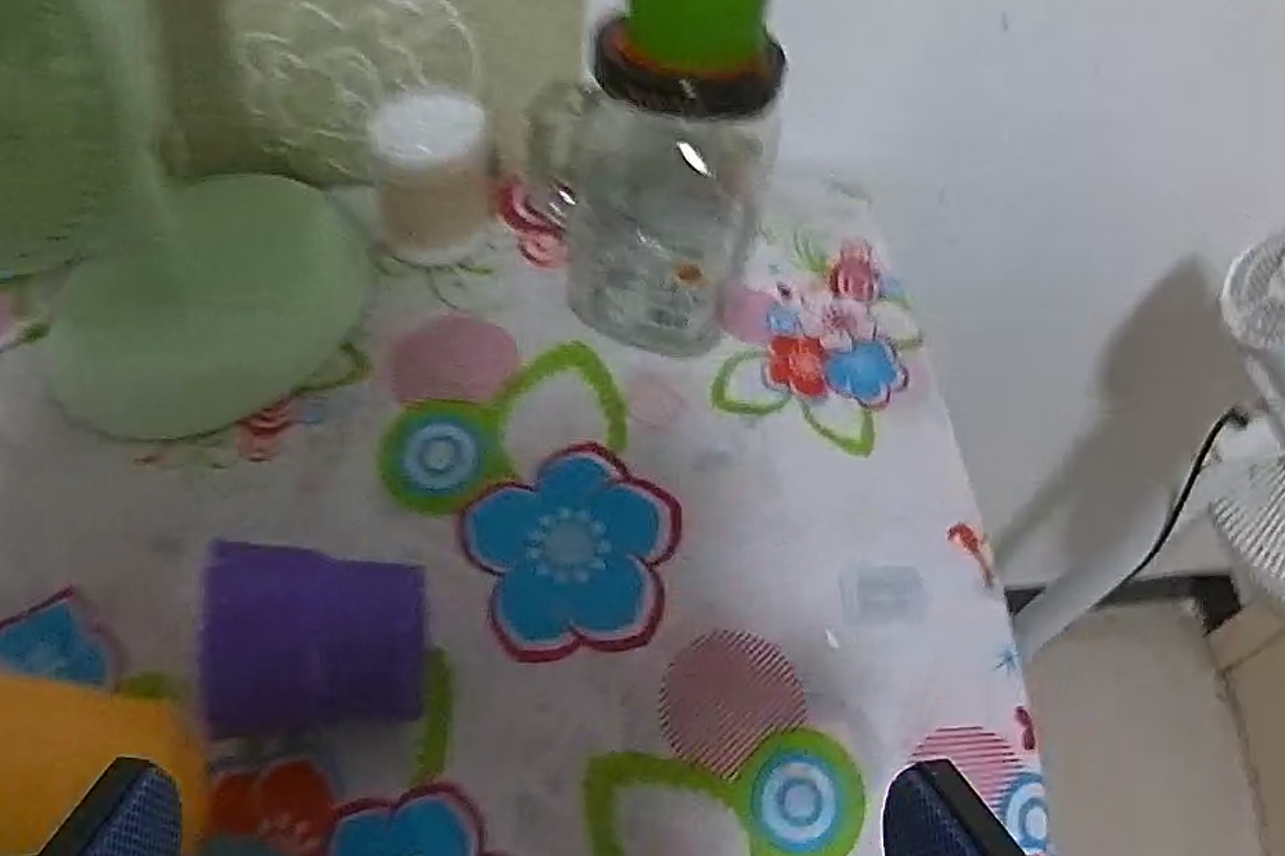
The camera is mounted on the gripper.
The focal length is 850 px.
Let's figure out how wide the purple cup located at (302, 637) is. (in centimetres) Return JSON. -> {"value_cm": 7.0}
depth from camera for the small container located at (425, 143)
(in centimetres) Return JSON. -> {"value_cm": 35.5}
